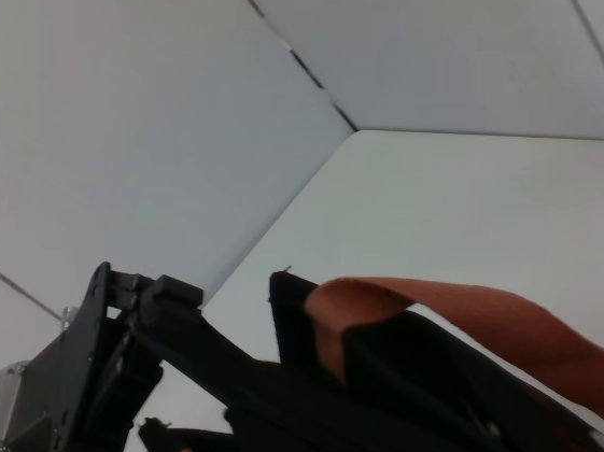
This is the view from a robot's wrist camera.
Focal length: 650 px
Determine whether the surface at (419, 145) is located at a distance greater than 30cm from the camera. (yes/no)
Yes.
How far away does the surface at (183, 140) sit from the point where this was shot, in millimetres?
Roughly 739mm.
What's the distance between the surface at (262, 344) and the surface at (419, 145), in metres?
Approximately 0.264m.
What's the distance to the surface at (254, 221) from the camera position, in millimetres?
Around 802mm.
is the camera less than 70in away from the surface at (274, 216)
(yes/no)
Yes.
